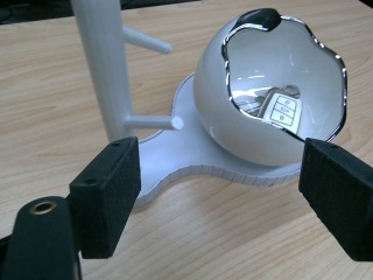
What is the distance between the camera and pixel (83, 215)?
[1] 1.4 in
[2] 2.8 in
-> 2
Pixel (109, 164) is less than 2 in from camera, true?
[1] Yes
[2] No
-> 2
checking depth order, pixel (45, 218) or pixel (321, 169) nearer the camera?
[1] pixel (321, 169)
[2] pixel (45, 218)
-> 2
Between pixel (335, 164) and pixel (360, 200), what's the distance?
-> 0.6 in
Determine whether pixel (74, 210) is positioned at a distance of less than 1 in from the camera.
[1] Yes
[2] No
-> 2
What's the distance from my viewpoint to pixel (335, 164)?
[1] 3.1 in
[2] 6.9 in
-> 1
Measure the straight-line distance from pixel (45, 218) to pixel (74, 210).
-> 0.4 in
